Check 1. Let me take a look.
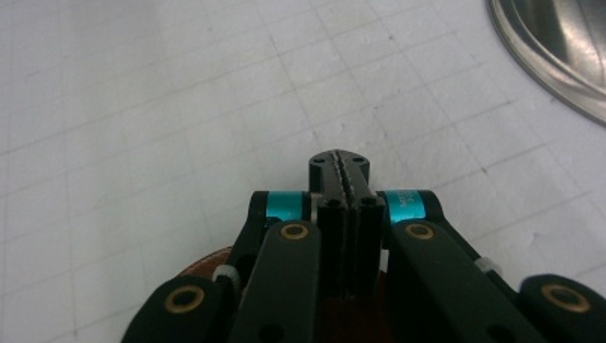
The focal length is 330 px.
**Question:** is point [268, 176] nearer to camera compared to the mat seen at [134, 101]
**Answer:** yes

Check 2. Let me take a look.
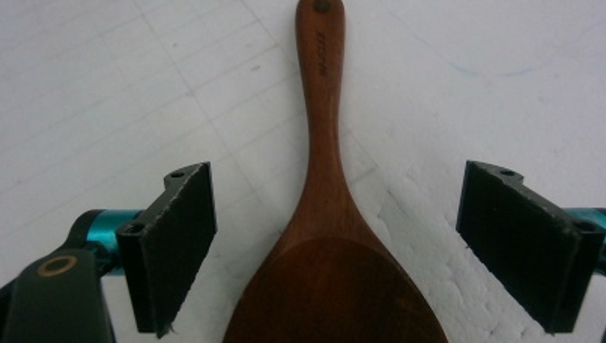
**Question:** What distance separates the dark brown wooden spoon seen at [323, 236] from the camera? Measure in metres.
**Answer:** Estimated at 0.096 m.

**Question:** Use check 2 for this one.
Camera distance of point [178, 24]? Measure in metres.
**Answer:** It's about 0.167 m away.

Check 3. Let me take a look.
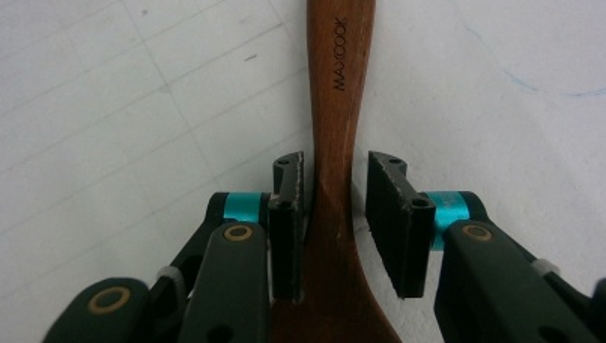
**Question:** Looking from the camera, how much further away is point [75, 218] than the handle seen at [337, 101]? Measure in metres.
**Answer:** Point [75, 218] is farther by 0.021 m.

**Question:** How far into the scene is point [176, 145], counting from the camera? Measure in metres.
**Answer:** Maybe 0.113 m.

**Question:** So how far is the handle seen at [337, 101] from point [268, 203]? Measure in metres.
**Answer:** 0.037 m

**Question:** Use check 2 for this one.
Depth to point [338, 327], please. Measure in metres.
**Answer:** Looks like 0.082 m.

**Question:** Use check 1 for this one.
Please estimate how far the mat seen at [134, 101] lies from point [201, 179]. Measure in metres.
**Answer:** It's about 0.051 m.

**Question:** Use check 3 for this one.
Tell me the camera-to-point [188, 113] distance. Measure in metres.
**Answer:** Somewhere near 0.115 m.

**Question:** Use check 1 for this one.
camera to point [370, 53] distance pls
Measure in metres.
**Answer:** Roughly 0.136 m.

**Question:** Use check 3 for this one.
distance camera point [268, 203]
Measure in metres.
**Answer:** Its depth is about 0.070 m.

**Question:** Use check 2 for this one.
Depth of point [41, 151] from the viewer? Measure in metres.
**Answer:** It's about 0.142 m away.

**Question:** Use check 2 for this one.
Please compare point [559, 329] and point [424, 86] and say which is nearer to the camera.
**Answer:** Point [559, 329], it seems.

